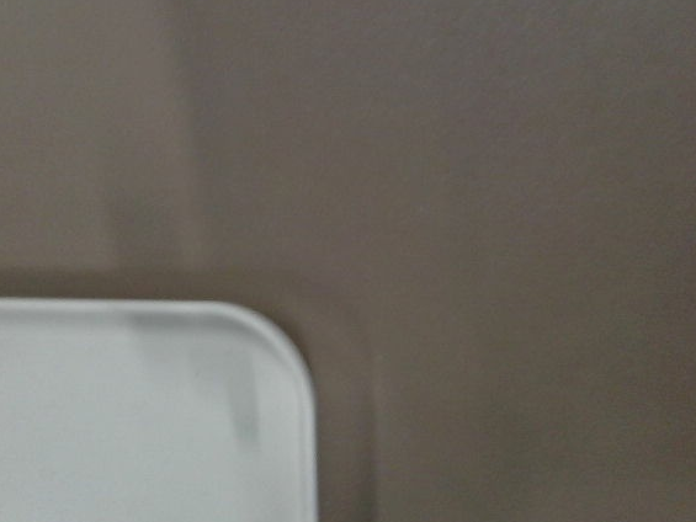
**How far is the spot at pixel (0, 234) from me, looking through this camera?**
Maybe 210 millimeters.

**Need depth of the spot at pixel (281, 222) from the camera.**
The depth is 183 millimeters.

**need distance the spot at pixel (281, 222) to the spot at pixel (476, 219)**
61 millimeters

